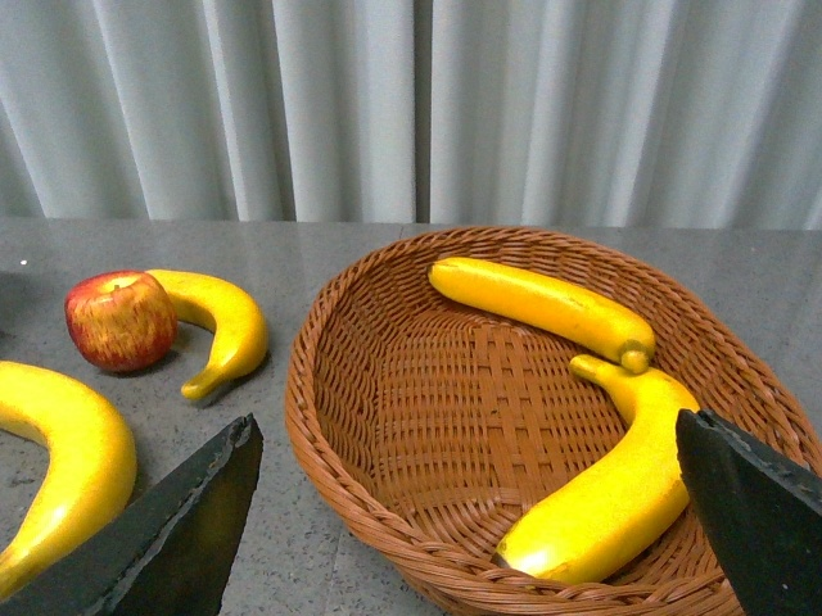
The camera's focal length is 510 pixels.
(1) Is the basket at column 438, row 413 less than 100 mm from the gripper's fingertips?
Solution: no
(2) What lateral offset do the fingertips have to make up to be aligned with the banana at column 546, row 302 (millimeters)? No need to be exact. Use signs: + is right.
Solution: 91
(3) How deep is the banana at column 546, row 302 relative to the fingertips, in the gripper's pointing direction (millimeters)? No need to be exact.
Solution: 258
